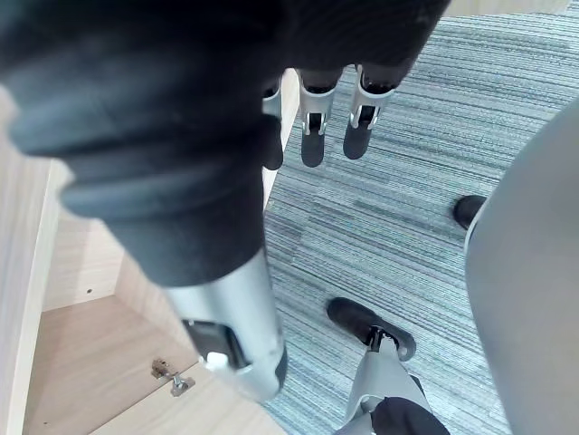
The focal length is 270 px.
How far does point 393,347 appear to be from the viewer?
0.55 meters

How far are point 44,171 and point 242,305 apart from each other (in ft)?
1.16

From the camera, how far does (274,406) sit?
2.320 ft

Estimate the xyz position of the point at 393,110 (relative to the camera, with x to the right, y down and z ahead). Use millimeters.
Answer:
(235, -246, 579)

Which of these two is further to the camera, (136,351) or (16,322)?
(136,351)

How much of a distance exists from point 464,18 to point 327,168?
0.38 meters

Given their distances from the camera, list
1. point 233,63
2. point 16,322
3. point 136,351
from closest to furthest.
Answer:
point 233,63, point 16,322, point 136,351

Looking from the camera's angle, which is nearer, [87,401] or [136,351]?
[87,401]

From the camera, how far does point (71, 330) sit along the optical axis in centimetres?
62.4

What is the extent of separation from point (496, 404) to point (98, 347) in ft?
2.72

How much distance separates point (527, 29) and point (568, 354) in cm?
63.4

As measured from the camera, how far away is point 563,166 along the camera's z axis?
14.3cm

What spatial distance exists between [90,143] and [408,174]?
60.8cm

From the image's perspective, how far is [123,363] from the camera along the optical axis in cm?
59.8

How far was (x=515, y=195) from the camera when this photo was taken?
0.549 ft

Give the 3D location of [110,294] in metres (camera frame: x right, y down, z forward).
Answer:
(-0.498, 0.198, 0.797)

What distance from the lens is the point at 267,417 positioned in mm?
644

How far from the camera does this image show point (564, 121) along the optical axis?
157mm

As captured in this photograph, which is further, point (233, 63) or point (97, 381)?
point (97, 381)

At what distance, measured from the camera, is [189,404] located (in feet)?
1.89

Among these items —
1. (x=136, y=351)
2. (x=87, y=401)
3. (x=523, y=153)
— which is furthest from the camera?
(x=136, y=351)

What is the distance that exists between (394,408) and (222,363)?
331 mm

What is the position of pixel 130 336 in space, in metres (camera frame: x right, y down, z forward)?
(-0.374, 0.272, 0.677)
